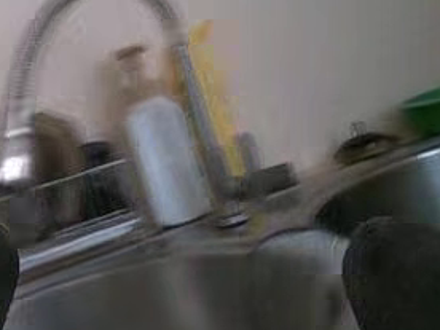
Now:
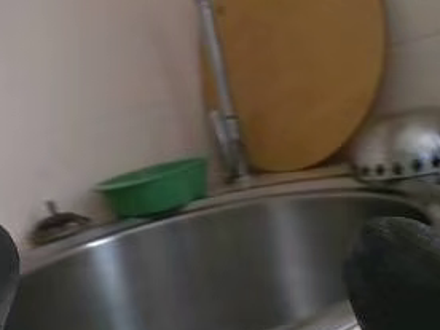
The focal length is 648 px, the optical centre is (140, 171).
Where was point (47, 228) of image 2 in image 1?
[353, 148]
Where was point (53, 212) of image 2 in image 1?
[359, 132]
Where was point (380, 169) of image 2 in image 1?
out of view
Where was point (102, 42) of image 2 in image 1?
out of view
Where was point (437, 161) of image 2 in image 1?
out of view
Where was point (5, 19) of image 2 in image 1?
out of view
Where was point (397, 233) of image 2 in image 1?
on the gripper
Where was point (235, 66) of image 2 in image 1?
out of view
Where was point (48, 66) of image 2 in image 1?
out of view
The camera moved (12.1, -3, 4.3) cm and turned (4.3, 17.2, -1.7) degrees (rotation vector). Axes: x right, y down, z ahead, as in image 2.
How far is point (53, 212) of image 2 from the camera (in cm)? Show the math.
In image 1: (359, 132)
Lens distortion: small
Corrected for the turn = (359, 132) rotated by (-4.3, -17.2, 1.7) degrees = (157, 185)
Disparity in x = 157 − 53 = 104 px
Pixels from centre = 157 − 140 = 17 px
Depth = (focal length × move right − pixels from centre × move ahead) / disparity = (648 × 12.1 − 17 × 4.3) / 104 = (7840.8 − 73.1) / 104 = 7767.7 / 104 = 74.7 cm
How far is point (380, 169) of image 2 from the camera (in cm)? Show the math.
In image 1: out of view, so can't triangulate
Depth ≈ 58.5 cm
